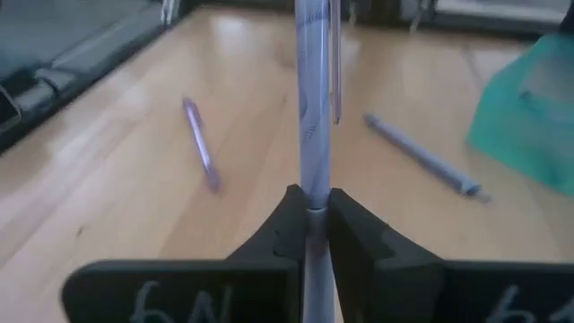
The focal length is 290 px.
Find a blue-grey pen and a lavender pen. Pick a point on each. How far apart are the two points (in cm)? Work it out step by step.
Blue-grey pen: pixel (463, 184), depth ≈ 24.9 cm
Lavender pen: pixel (190, 106), depth ≈ 32.9 cm
Gap across the image ≈ 27.3 cm
Depth gap = 32.9 - 24.9 = 8.0 cm
Distance = √(gap across the image² + depth gap²) = √(27.3² + 8.0²) = 28.4 cm
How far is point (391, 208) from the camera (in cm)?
23.8
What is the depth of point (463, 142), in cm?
30.4
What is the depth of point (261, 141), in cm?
29.2
